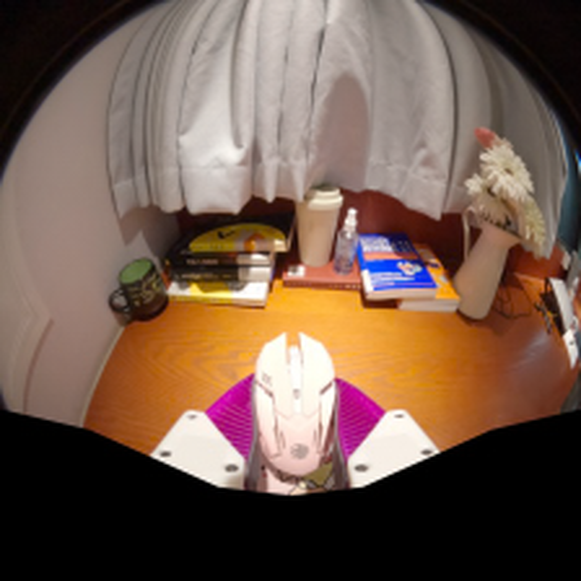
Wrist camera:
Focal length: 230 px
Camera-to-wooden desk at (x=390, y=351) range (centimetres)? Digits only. 34.1
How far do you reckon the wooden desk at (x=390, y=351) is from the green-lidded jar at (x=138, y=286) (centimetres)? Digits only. 45.1
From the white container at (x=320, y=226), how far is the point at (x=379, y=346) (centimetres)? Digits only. 23.7
